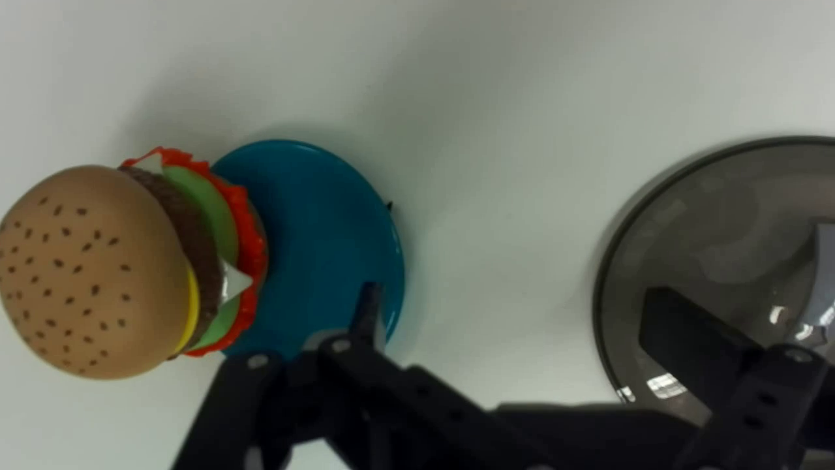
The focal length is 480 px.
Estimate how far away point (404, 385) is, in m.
0.09
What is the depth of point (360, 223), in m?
0.18
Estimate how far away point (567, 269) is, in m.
0.17
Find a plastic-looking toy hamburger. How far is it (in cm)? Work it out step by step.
Location: (134, 247)
Opposite edges: (109, 168), (155, 366)
Span in the image = sqrt((155 - 109)^2 + (366 - 168)^2) = 203 px
True span: about 6.2 cm
Distance = focal length * true span / span in the image = 480 * 6.2 / 203 = 14.7 cm
